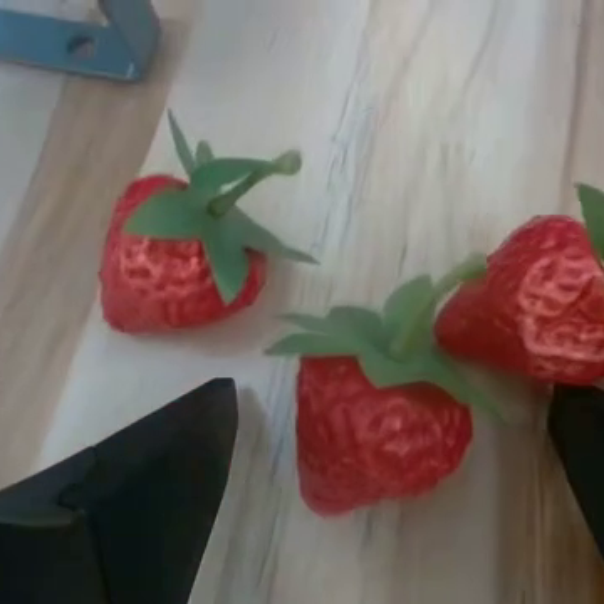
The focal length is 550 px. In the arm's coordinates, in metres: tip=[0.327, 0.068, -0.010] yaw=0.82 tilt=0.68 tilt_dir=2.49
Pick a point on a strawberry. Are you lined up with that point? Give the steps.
Strawberry: pixel (378, 428)
Going straight down, the gripper lands at: (406, 402)
Error right in the picture ≈ -0.005 m
Error up in the picture ≈ -0.008 m
Picture right, in the arm's axes = (cos(yaw), sin(yaw)) = (cos(0.82), sin(0.82)) = (0.682, 0.731)
Picture up, in the arm's axes = (-sin(yaw), cos(yaw)) = (-0.731, 0.682)
Move = error right × picture right + error up × picture up = -0.005 × (0.682, 0.731) + (-0.008) × (-0.731, 0.682) = (0.002, -0.009) m
Goal = tip + move = (0.327, 0.068) + (0.002, -0.009) = (0.329, 0.059) m
Length of the move = √(0.002² + (-0.009)²) = 0.009 m
Lined up (within 0.02 m)? 0.009 < 0.02, so yes
